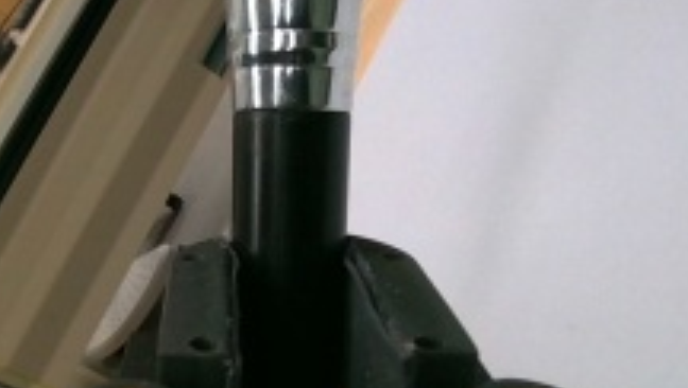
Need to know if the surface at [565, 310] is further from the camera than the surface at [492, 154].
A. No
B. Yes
A
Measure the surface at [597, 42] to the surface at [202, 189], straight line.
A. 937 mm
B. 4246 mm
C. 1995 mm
C
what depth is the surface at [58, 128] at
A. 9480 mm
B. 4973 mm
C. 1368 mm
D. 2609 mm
C
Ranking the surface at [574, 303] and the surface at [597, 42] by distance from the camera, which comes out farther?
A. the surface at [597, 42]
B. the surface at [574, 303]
A
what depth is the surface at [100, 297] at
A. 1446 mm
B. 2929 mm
A
